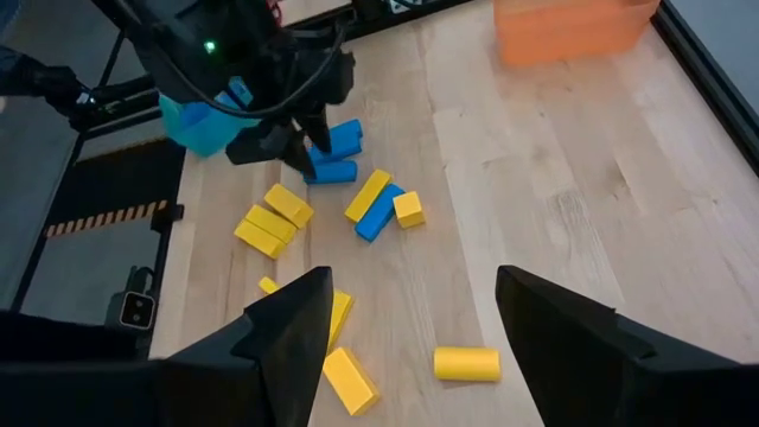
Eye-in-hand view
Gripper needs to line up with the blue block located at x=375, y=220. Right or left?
Left.
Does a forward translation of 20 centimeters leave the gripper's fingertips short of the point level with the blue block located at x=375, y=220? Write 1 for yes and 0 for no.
1
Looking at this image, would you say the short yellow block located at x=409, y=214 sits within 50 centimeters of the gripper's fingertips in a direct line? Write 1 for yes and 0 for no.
1
